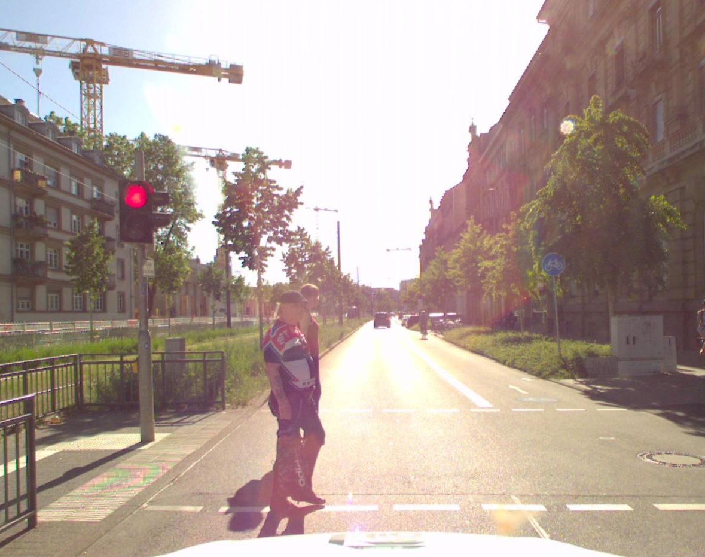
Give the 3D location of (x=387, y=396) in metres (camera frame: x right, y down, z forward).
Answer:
(0.67, 2.25, 10.95)

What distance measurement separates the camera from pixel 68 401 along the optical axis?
32.4 ft

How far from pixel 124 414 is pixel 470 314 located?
6293 centimetres

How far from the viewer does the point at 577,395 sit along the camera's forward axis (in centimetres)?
1081

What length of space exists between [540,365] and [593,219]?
3922mm

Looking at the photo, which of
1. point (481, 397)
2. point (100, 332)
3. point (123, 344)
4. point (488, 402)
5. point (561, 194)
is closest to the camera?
point (488, 402)

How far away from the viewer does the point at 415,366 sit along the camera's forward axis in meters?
17.5

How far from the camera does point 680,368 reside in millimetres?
14680

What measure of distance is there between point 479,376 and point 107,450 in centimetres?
998

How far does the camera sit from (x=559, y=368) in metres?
14.3

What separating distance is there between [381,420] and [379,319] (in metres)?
58.6

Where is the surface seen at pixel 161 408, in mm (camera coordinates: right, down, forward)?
(-3115, 2119, 9484)

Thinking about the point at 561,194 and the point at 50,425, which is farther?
the point at 561,194

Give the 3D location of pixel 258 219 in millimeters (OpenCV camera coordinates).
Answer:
(-2639, -1625, 16694)

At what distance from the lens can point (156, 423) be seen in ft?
24.2

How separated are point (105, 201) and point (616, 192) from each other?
1924 inches

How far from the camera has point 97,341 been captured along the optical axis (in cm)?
2918

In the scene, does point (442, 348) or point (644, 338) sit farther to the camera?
point (442, 348)

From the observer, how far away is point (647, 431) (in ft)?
24.2

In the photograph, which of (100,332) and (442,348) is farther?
(100,332)

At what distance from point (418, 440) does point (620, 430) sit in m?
2.76

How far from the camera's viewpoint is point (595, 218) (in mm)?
15406

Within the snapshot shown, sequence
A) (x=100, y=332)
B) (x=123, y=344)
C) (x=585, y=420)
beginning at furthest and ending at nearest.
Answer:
1. (x=100, y=332)
2. (x=123, y=344)
3. (x=585, y=420)
